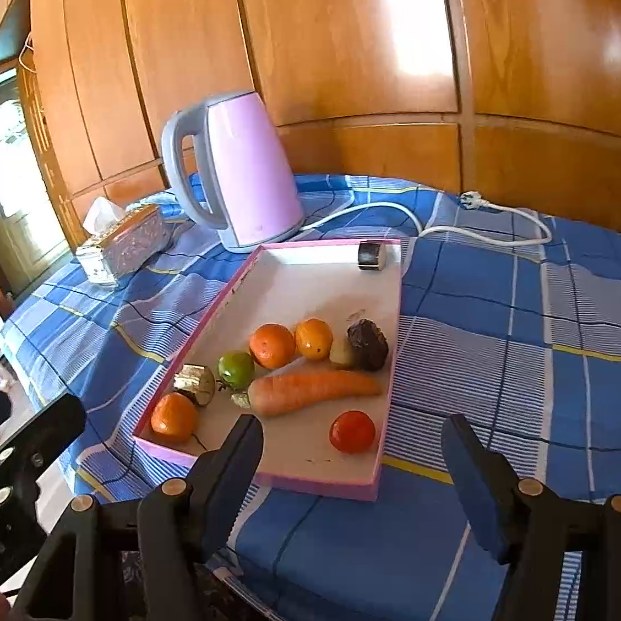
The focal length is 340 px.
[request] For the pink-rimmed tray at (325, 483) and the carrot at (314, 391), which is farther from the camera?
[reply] the carrot
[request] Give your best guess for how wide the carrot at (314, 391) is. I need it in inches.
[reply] 1.0 inches
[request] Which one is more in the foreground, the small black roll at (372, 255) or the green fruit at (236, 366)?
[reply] the green fruit
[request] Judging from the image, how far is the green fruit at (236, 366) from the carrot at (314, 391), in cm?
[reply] 7.0 centimetres
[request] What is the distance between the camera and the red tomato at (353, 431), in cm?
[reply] 21.5 centimetres
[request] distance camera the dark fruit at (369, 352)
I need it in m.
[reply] 0.257 metres
